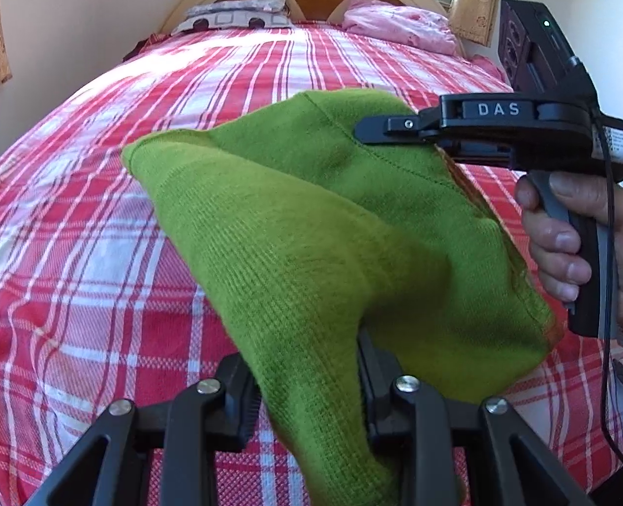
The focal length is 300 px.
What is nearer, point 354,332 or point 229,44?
point 354,332

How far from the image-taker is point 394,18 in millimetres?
1097

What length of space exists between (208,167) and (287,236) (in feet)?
0.216

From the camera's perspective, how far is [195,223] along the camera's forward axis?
0.121 meters

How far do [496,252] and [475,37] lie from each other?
2.030 m

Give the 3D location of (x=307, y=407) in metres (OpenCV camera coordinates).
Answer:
(-0.001, 0.044, 0.077)

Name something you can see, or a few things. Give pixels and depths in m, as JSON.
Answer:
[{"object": "patterned pillow", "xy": [238, 14], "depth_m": 1.096}, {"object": "green knitted garment", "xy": [317, 236], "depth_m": 0.114}]

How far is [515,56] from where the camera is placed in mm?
128

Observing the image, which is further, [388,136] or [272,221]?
[388,136]

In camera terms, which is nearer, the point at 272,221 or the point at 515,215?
the point at 272,221

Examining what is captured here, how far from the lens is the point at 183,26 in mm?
1054

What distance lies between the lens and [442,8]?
124.7 centimetres

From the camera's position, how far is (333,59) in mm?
673

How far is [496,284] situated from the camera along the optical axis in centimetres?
14.0

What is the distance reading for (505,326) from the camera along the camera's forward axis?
0.137 m

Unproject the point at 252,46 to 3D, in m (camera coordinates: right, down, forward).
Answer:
(-0.184, -0.650, 0.773)

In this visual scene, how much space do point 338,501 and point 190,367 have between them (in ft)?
0.391

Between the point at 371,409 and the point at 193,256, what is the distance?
3.46 inches
